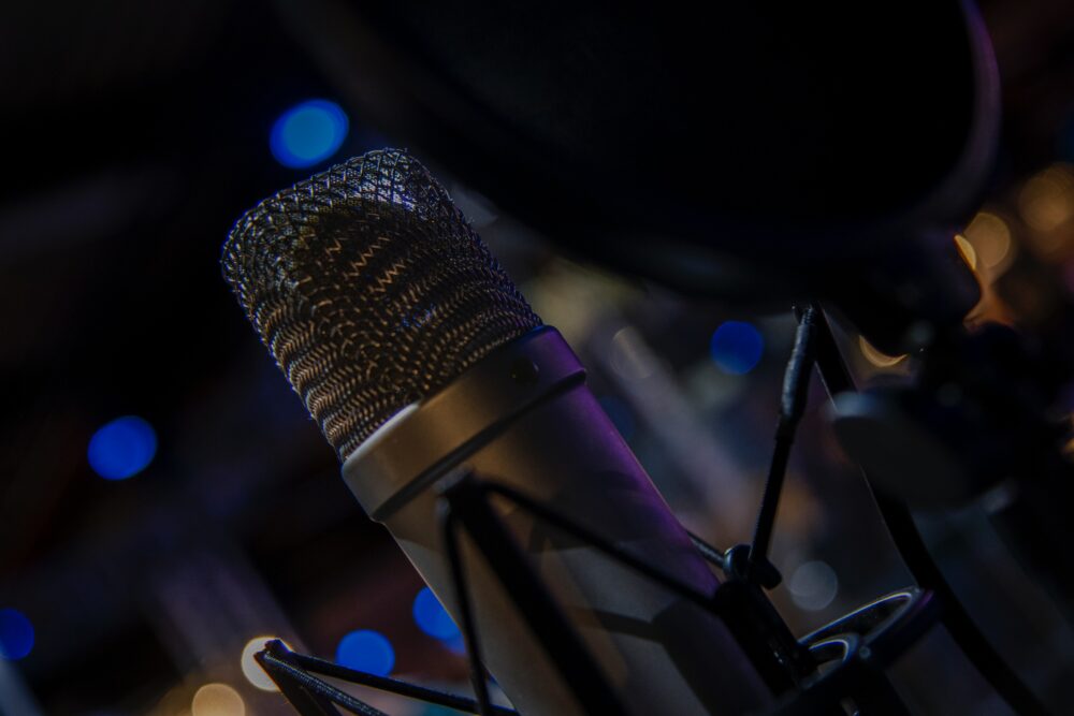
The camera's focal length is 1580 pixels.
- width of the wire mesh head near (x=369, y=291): 0.057 m.
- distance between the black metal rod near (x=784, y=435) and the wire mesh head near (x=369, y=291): 0.096 m.
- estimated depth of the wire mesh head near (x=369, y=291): 0.349 m.
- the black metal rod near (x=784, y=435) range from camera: 0.345 m.
